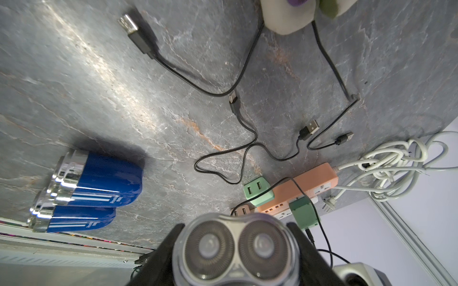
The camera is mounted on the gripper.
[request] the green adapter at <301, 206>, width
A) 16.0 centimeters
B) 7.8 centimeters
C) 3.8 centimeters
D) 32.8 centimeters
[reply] C)
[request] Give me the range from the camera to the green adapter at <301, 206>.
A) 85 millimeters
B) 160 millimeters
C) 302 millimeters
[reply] C)
